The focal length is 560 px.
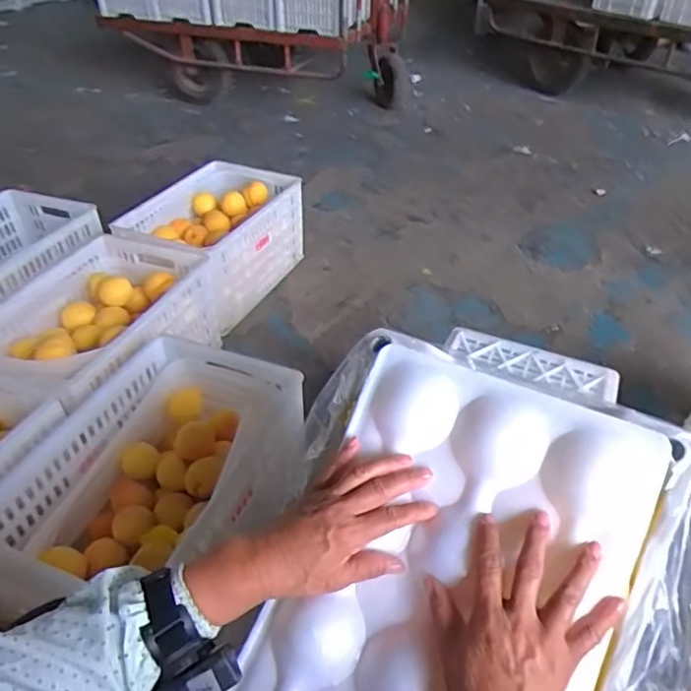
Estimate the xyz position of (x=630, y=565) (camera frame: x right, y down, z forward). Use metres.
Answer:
(0.224, 0.173, 0.441)

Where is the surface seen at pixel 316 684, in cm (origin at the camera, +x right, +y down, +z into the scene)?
(-2.4, 27.7, 45.9)

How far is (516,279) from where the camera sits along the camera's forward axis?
161.4 centimetres

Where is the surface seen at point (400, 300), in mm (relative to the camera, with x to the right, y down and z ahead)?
(154, -126, 1581)

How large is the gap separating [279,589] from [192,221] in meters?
1.284

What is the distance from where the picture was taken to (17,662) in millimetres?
389

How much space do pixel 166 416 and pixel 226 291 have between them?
1.489 ft

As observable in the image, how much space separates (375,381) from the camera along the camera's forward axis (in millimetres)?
537

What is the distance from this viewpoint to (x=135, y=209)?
1470 mm

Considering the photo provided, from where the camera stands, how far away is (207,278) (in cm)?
129.1

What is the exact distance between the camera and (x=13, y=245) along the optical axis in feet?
5.043

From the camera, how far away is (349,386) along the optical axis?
1.878 ft

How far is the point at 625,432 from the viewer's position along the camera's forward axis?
17.83 inches

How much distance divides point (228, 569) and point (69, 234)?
1239 millimetres

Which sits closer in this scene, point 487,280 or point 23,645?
point 23,645

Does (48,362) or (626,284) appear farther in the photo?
(626,284)

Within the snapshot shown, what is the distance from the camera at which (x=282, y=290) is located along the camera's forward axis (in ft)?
5.322

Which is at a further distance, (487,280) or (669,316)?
(487,280)

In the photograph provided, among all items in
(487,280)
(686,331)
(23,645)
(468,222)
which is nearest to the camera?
(23,645)

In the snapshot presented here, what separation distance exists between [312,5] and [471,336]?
1993 millimetres

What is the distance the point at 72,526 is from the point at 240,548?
58.5cm

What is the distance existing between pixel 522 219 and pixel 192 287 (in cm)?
115.3

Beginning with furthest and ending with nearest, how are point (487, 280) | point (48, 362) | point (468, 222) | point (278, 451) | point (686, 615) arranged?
1. point (468, 222)
2. point (487, 280)
3. point (48, 362)
4. point (278, 451)
5. point (686, 615)
